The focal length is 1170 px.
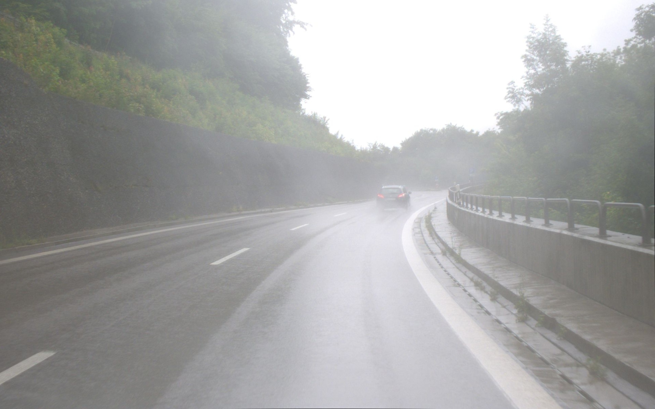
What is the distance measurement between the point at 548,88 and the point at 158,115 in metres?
18.7

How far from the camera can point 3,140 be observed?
95.8 ft

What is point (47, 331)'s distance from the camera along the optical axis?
1203 cm

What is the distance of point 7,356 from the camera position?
34.4 feet

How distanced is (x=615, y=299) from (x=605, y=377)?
3.76 metres

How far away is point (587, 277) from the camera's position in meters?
14.4

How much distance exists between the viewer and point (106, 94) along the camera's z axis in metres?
45.6

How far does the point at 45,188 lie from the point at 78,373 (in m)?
22.3

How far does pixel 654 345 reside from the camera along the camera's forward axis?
990 cm

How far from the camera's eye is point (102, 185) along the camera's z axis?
37069 millimetres

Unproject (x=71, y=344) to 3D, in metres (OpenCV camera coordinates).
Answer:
(-2.38, 1.35, 10.98)

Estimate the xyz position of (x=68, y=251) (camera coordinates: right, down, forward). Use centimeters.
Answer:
(-575, 112, 2615)

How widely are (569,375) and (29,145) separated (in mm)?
24058

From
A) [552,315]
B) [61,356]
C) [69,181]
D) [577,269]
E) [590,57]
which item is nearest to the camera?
[61,356]

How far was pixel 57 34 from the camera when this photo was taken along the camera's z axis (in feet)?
207

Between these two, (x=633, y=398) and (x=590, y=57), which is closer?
(x=633, y=398)

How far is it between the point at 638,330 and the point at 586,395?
104 inches

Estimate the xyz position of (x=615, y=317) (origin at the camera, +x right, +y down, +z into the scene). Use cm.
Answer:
(301, 121, 1214)

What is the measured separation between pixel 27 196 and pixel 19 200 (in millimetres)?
471

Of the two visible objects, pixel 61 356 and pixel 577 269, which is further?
pixel 577 269

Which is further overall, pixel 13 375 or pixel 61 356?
pixel 61 356

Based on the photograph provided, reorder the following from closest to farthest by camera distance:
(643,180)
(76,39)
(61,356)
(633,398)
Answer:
(633,398) < (61,356) < (643,180) < (76,39)

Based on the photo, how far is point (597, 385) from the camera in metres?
9.25
